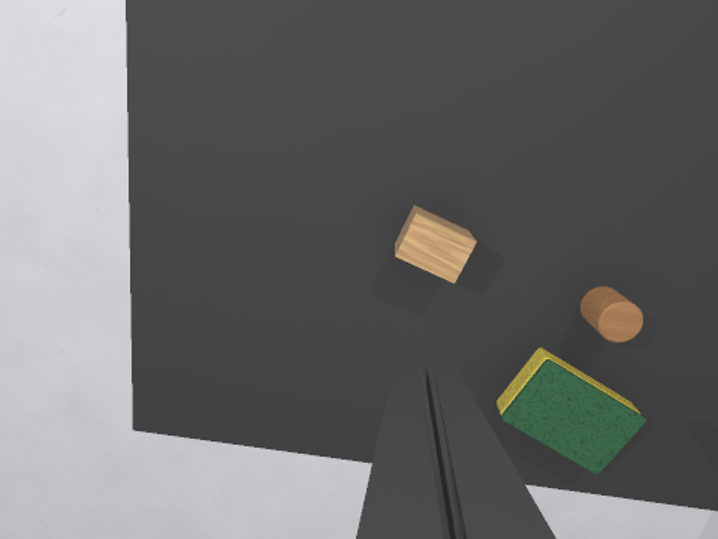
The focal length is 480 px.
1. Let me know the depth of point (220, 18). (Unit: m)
Approximately 0.315 meters.
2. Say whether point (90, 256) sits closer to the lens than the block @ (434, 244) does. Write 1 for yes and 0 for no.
0
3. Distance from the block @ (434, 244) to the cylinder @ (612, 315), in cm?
Approximately 12.7 centimeters.
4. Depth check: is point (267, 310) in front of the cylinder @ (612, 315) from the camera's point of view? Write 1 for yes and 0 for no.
0
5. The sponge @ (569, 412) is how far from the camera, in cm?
Approximately 34.6 centimeters.
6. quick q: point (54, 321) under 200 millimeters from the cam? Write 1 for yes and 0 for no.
0
